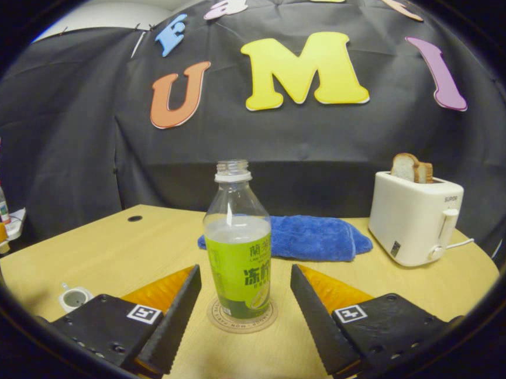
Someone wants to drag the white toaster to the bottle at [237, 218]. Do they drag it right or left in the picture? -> left
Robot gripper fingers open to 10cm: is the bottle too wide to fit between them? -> No.
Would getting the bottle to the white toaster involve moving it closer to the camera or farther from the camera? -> farther
